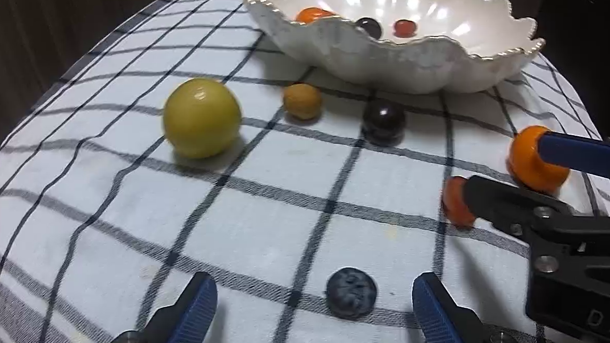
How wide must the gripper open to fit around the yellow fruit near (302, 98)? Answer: 0.025 metres
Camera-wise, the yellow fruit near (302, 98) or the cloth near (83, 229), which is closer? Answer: the cloth
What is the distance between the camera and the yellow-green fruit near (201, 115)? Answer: 0.156 metres
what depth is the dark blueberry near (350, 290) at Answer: 0.123 metres
